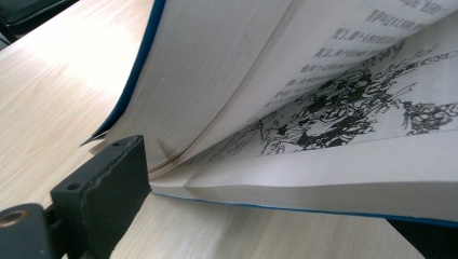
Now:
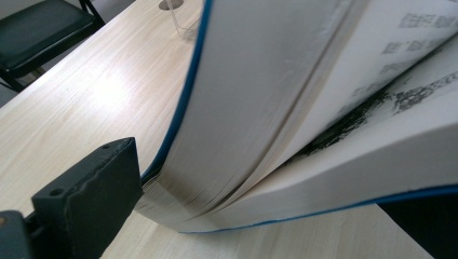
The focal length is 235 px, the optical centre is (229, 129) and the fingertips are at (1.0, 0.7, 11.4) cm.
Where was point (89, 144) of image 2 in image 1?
[83, 100]
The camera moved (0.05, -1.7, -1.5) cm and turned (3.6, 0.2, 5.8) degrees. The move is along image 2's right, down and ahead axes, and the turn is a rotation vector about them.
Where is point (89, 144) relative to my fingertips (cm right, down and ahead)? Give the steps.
Same point in image 1: (83, 100)
Lens distortion: small
With the camera's turn undone = (83, 100) rotated by (-3.6, -0.2, -5.8) degrees = (81, 130)
Parallax in y = 130 - 144 = -14 px
Pixels from centre = 130 - 129 = 1 px
Depth = (focal length × move down - pixels from centre × move ahead) / parallax = (235 × (-1.7) - 1 × (-1.5)) / (-14) = (-399.5 - (-1.5)) / (-14) = -398 / (-14) = 28.4 cm
Right of the camera ≈ -17.1 cm
Down from the camera ≈ 1.7 cm
From the fingertips = (right, down, depth) - fingertips = (-17.1, 1.7, 28.4) - (1.0, 0.7, 11.4) = (-18.1, 1.0, 17.0) cm
Would the fingertips close on that exact spot? no
